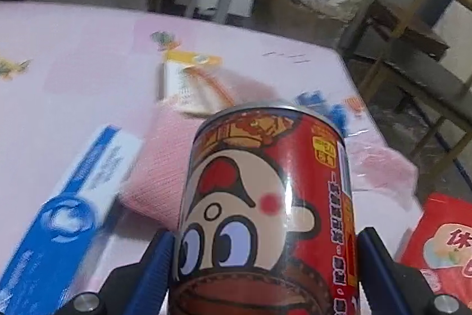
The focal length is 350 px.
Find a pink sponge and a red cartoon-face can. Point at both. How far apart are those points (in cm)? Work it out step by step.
Pink sponge: pixel (163, 175), depth ≈ 24.7 cm
Red cartoon-face can: pixel (267, 239), depth ≈ 8.6 cm
Difference across the image ≈ 7.4 cm
Depth difference = 24.7 − 8.6 = 16.1 cm
Total distance = √(difference across the image² + depth difference²) = √(7.4² + 16.1²) = 17.7 cm
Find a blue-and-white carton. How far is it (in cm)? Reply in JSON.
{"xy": [64, 228], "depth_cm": 19.8}
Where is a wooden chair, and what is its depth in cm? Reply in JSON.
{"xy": [435, 71], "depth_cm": 107.4}
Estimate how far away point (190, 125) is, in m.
0.293
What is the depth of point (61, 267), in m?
0.179
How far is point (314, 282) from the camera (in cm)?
8.3
